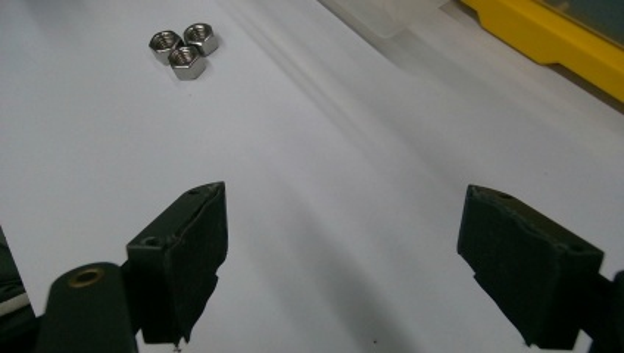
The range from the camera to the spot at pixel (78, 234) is 7.3 inches.
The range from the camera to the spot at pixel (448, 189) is 7.1 inches.
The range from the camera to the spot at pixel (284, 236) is 7.0 inches.
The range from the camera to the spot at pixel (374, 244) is 6.7 inches.
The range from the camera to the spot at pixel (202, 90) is 8.8 inches.
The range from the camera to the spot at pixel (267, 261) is 6.8 inches.
